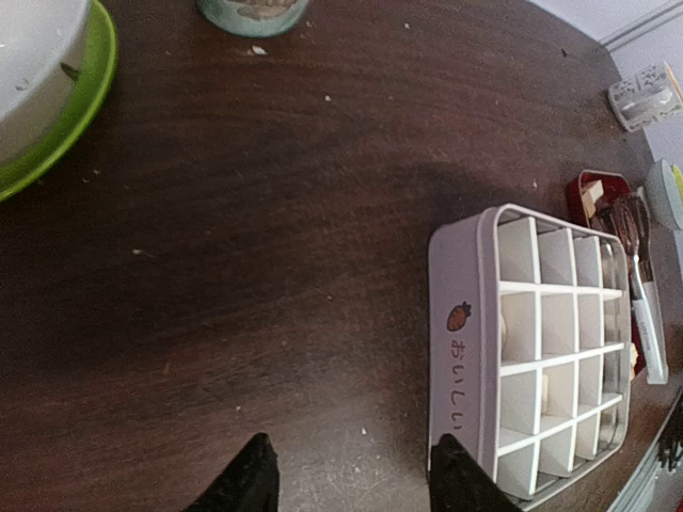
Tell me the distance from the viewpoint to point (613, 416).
about 9.3 in
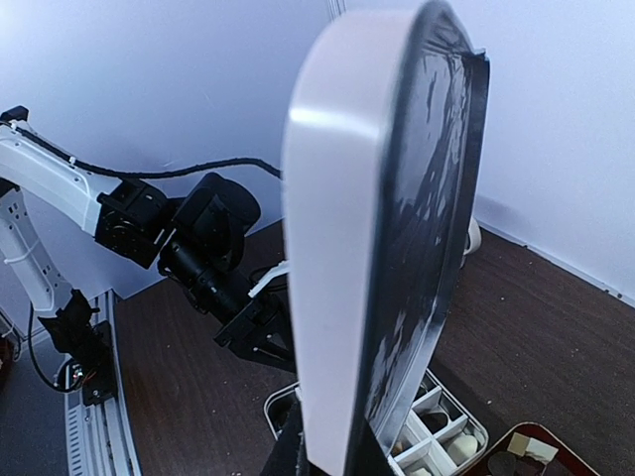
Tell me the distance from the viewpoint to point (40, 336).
about 22.0 in
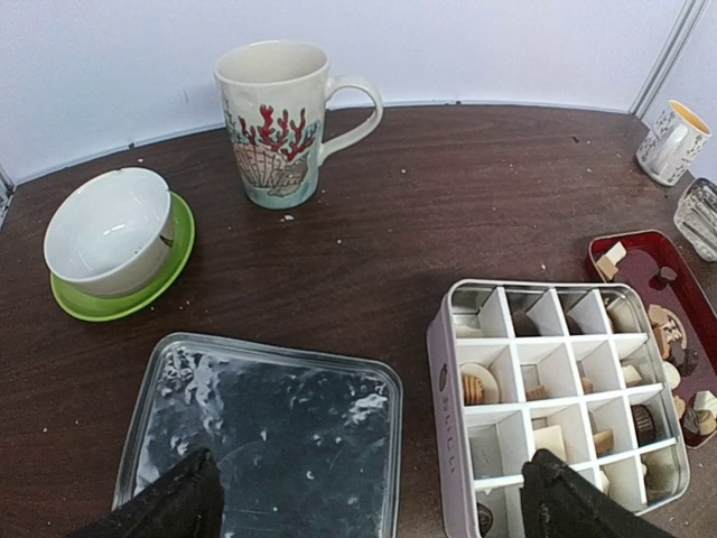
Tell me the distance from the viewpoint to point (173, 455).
about 8.6 in
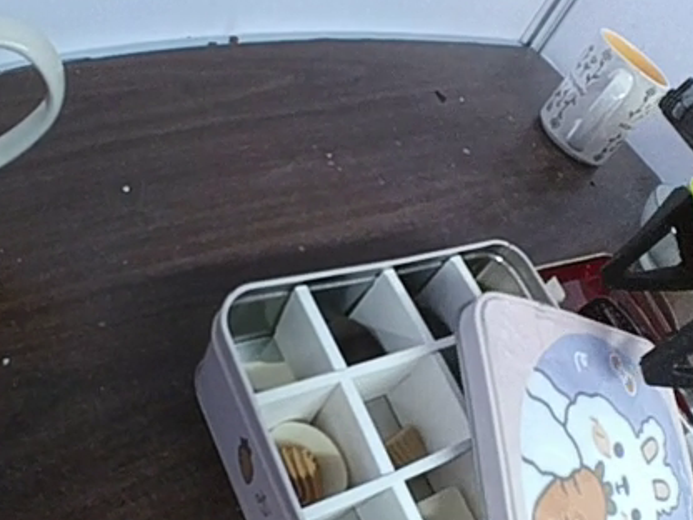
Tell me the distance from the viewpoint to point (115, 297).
about 10.0 in
